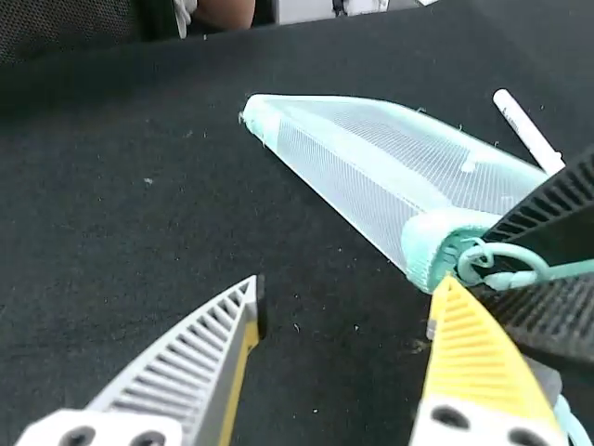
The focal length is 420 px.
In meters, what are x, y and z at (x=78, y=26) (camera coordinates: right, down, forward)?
(-0.211, -0.194, 0.429)

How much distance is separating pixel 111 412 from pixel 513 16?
516 mm

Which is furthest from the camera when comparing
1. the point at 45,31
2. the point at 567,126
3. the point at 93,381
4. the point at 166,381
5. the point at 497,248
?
the point at 45,31

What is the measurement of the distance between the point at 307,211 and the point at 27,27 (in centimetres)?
34.7

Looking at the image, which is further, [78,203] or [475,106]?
[475,106]

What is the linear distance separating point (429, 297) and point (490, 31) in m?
0.319

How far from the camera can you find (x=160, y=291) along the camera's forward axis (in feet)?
0.808

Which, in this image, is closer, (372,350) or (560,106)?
(372,350)

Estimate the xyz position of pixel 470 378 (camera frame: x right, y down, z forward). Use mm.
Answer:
(37, 32, 85)

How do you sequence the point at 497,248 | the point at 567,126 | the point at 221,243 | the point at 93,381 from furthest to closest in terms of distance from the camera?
the point at 567,126, the point at 221,243, the point at 93,381, the point at 497,248

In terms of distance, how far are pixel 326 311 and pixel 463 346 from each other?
0.483 feet

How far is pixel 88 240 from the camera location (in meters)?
0.270

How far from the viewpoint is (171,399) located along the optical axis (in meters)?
0.083

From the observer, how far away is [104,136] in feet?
1.087

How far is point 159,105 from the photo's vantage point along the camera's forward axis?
354 millimetres

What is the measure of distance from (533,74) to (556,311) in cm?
34.6

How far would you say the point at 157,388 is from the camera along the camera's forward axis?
8.5cm

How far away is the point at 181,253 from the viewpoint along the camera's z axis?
0.263 meters

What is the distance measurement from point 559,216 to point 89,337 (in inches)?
8.80

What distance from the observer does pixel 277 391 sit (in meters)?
0.212

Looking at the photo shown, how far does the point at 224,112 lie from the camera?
0.348 metres

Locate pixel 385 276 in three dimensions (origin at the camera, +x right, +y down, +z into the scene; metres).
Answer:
(0.059, 0.035, 0.252)

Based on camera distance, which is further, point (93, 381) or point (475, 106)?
point (475, 106)
